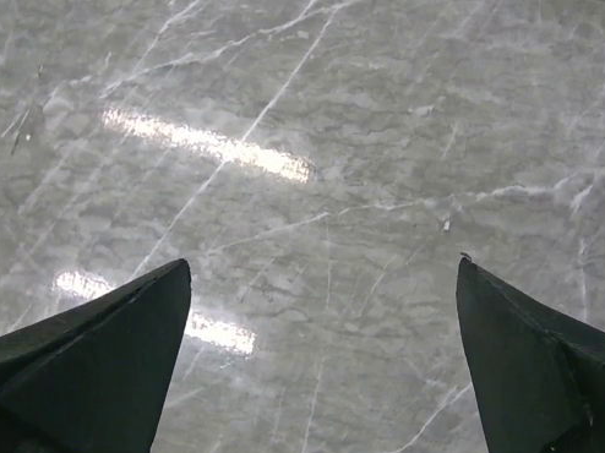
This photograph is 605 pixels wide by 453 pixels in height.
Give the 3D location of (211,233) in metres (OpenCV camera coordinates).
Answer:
(-0.066, 0.005, 0.359)

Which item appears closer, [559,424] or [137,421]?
[559,424]

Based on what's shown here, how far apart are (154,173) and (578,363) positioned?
340 millimetres

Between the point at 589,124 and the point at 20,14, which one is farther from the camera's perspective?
the point at 20,14

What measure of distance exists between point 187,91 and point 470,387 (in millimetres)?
295

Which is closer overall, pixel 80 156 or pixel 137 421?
pixel 137 421

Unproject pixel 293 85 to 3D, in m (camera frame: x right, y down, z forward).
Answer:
(-0.007, -0.104, 0.353)

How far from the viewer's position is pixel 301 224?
0.35 meters

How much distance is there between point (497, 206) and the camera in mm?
322

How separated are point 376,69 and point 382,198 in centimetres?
9.5

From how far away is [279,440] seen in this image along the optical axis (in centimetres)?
34.2

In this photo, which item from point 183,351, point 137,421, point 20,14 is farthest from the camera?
point 20,14

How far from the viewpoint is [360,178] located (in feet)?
1.12

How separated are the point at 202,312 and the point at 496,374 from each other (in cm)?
27.5

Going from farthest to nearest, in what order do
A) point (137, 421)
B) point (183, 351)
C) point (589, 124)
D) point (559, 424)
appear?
point (183, 351), point (589, 124), point (137, 421), point (559, 424)

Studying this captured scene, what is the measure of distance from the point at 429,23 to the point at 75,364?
0.33m

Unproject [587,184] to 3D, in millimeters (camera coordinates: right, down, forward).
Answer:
(193, -29, 311)

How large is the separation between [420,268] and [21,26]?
0.37 m

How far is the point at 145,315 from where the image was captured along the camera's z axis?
0.12m

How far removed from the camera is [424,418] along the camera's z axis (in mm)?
324

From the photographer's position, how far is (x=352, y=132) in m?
0.34

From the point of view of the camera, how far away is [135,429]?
0.12 meters

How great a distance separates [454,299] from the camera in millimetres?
324
